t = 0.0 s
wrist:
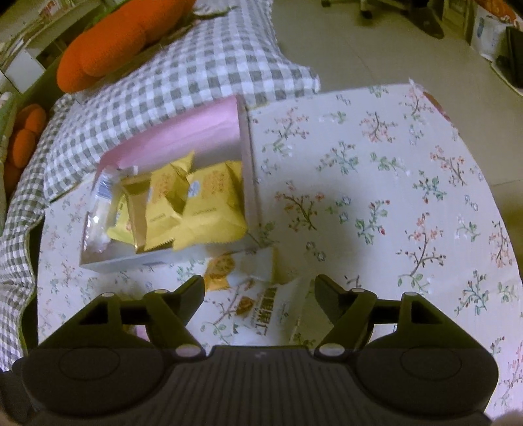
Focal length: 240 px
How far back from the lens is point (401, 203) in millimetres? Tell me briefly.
From the lens, point (401, 203) is about 226mm away.
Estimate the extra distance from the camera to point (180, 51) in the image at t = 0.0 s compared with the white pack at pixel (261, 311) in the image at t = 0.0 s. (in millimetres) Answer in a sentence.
Taking the white pack at pixel (261, 311) in the image at t = 0.0 s as the reference, point (180, 51) in the image at t = 0.0 s is farther away by 160mm.
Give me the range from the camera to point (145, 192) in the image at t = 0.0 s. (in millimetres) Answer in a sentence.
Point (145, 192) in the image at t = 0.0 s has a depth from the camera of 277mm.
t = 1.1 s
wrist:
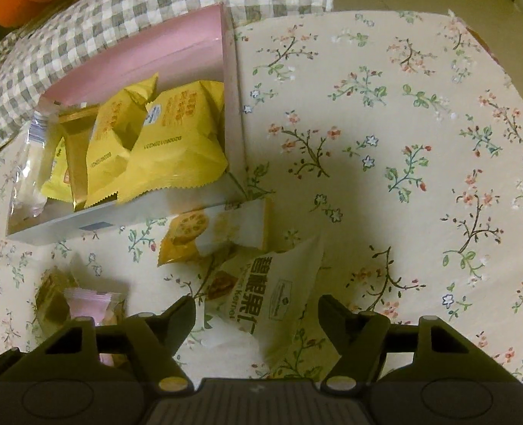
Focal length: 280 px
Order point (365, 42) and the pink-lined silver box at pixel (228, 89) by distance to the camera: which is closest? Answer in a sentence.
In the comparison between point (365, 42) and the pink-lined silver box at pixel (228, 89), the closer to the camera is the pink-lined silver box at pixel (228, 89).
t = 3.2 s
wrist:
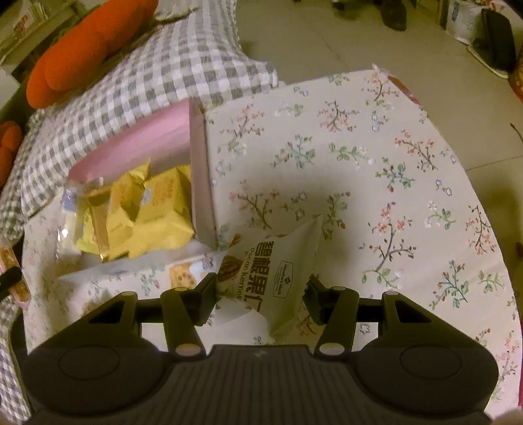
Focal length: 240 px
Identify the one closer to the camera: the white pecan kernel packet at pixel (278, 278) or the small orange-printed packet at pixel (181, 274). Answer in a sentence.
Of the white pecan kernel packet at pixel (278, 278) and the small orange-printed packet at pixel (181, 274), the camera is closer to the white pecan kernel packet.
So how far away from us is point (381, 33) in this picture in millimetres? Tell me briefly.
Measured from the camera, point (381, 33) is 791mm away.
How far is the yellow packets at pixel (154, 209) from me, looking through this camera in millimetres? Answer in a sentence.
The distance between the lens and the yellow packets at pixel (154, 209) is 208mm.
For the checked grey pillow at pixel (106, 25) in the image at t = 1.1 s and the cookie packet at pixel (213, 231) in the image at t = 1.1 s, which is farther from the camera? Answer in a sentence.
Of the two, the checked grey pillow at pixel (106, 25) in the image at t = 1.1 s and the cookie packet at pixel (213, 231) in the image at t = 1.1 s, the farther is the checked grey pillow.
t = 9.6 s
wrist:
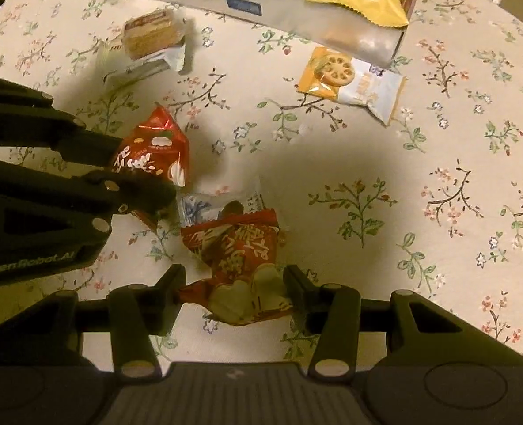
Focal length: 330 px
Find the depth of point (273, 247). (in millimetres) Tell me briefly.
Point (273, 247) is at a depth of 134mm.
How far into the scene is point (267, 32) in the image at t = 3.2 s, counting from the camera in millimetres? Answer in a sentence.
Judging by eye, point (267, 32) in the image at t = 3.2 s is 961mm from the camera.
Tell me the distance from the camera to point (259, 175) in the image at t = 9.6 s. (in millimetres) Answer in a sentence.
Point (259, 175) in the image at t = 9.6 s is at a depth of 208mm.
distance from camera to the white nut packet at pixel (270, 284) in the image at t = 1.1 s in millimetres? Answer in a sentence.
The white nut packet at pixel (270, 284) in the image at t = 1.1 s is at a depth of 119mm.
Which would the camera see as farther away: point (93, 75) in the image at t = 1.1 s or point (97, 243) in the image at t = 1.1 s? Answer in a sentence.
Checking point (93, 75) in the image at t = 1.1 s against point (97, 243) in the image at t = 1.1 s, the farther from the camera turns out to be point (93, 75) in the image at t = 1.1 s.
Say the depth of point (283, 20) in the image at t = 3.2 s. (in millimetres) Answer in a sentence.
The distance from the camera to point (283, 20) in the image at t = 3.2 s comes out to 986mm.
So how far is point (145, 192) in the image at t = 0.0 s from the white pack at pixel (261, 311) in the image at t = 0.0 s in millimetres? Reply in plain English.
Straight-line distance, point (145, 192) in the image at t = 0.0 s to the white pack at pixel (261, 311) in the image at t = 0.0 s: 202mm.
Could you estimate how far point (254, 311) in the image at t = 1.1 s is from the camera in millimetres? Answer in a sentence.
The range from the camera to point (254, 311) in the image at t = 1.1 s is 117mm.
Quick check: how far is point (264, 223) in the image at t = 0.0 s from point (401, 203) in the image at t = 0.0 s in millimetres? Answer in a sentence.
The straight-line distance between point (264, 223) in the image at t = 0.0 s and point (401, 203) in the image at t = 0.0 s is 149mm.
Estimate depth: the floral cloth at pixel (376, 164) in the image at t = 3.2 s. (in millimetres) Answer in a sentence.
The picture puts the floral cloth at pixel (376, 164) in the image at t = 3.2 s at a depth of 234mm.
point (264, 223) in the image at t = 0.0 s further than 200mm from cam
yes
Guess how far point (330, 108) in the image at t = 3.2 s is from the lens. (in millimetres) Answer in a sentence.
Looking through the camera, point (330, 108) in the image at t = 3.2 s is about 273mm away.
